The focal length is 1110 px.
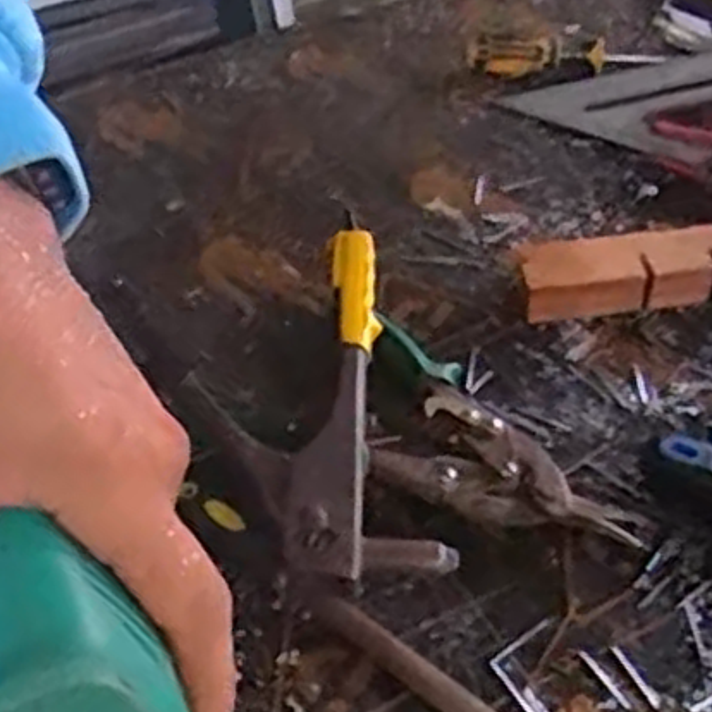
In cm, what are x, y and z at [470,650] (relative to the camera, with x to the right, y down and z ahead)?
(5.5, 14.3, 54.2)

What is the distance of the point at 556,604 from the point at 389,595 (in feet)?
0.275

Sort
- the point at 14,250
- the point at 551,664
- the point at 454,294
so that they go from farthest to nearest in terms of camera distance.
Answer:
1. the point at 454,294
2. the point at 551,664
3. the point at 14,250

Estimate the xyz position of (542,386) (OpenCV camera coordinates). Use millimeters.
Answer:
(111, 18, 674)

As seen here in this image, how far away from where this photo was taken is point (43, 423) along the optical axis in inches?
11.24

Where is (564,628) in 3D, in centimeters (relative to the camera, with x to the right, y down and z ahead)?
(10.2, 13.4, 55.2)

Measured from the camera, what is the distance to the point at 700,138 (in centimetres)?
81.7

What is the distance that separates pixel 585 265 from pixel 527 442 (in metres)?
0.137

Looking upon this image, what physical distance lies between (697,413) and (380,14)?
0.499 m

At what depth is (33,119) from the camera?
1.048 feet

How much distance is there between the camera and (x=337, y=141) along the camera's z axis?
0.846m

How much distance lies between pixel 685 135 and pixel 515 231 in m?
0.153

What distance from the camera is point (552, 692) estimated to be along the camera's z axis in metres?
0.527

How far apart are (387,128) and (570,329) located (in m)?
0.238

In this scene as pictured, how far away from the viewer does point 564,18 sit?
3.195ft

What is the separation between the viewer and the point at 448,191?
0.805m

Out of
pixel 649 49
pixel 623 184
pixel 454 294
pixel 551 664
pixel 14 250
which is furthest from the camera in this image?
pixel 649 49

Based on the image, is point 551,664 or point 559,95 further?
point 559,95

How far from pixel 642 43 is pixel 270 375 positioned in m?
0.467

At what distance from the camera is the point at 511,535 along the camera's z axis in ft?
1.923

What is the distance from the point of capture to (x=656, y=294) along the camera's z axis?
2.317 ft

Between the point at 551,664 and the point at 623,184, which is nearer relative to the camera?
the point at 551,664
